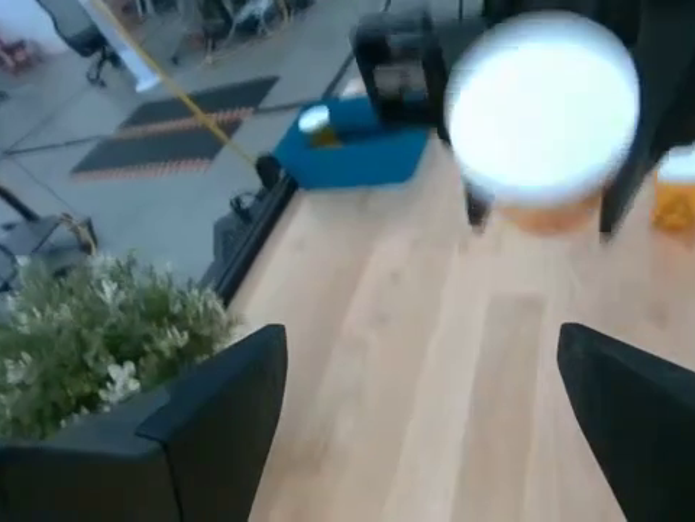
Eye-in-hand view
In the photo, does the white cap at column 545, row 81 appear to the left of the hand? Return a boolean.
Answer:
false
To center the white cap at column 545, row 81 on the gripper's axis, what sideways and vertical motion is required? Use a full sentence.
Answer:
The alignment correction needed for the white cap at column 545, row 81 in the end effector's frame is 2.8 centimetres to the right and 5.8 centimetres up.
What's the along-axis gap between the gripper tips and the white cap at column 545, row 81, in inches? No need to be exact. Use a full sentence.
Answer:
The fingertips would draw level with the white cap at column 545, row 81 after a forward move of 1 inch.
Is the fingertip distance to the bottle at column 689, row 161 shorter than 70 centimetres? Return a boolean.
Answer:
true
